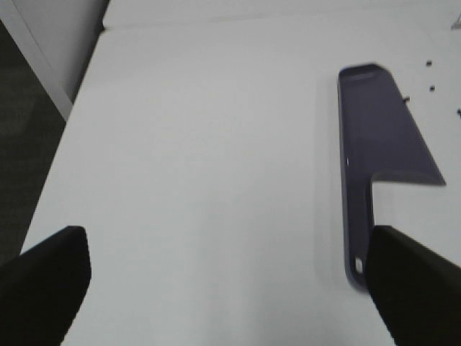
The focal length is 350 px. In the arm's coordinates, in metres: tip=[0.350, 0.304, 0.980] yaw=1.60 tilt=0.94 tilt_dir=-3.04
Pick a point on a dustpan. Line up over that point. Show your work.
Dustpan: pixel (379, 137)
Spot straight below the gripper: (248, 340)
Error right in the picture ≈ 0.174 m
Error up in the picture ≈ 0.234 m
Picture right, in the arm's axes = (cos(yaw), sin(yaw)) = (cos(1.60), sin(1.60)) = (-0.029, 1.000)
Picture up, in the arm's axes = (-sin(yaw), cos(yaw)) = (-1.000, -0.029)
Move = error right × picture right + error up × picture up = 0.174 × (-0.029, 1.000) + 0.234 × (-1.000, -0.029) = (-0.239, 0.167) m
Goal = tip + move = (0.350, 0.304) + (-0.239, 0.167) = (0.111, 0.471) m
Length of the move = √((-0.239)² + 0.167²) = 0.292 m
Lined up already (within 0.02 m)? 0.292 ≥ 0.02, so no
